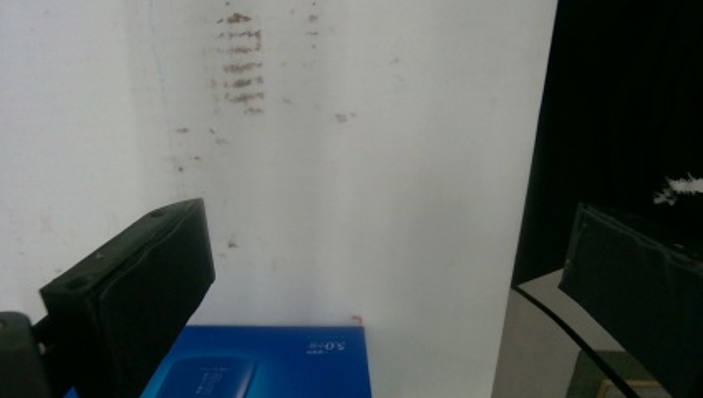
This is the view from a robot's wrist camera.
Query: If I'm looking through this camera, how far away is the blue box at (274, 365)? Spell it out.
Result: Twenty-nine centimetres.
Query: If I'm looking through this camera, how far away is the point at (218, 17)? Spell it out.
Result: Twenty-six centimetres.
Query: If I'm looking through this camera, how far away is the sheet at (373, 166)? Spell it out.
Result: Thirty centimetres.
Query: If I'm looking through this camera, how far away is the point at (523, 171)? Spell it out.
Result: Thirty-one centimetres.
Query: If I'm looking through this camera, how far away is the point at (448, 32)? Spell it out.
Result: Twenty-seven centimetres.
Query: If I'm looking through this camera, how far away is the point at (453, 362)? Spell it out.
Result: Thirty-seven centimetres.
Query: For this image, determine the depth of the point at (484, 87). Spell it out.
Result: Twenty-nine centimetres.
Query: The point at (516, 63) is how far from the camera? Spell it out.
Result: Twenty-eight centimetres.
